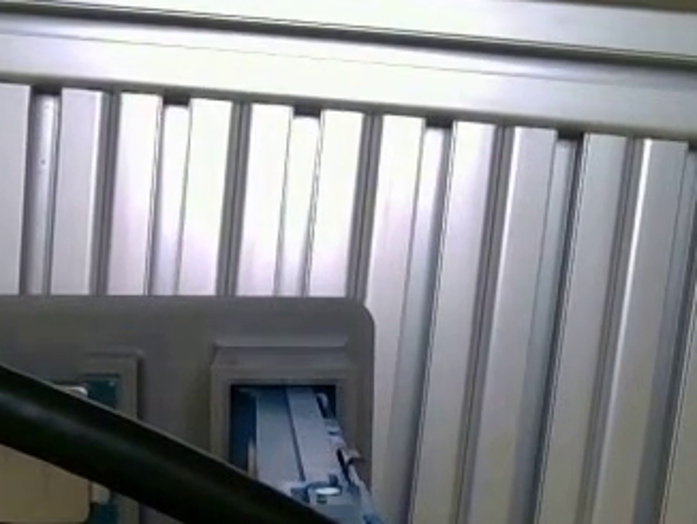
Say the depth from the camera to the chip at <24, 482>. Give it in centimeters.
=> 23.1
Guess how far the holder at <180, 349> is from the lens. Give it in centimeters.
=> 24.3
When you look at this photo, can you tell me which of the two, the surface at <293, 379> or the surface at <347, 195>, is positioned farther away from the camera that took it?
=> surface at <347, 195>
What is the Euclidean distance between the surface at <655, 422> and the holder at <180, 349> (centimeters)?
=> 15.1
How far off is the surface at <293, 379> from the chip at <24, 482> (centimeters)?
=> 8.9
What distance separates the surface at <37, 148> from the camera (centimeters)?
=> 25.1
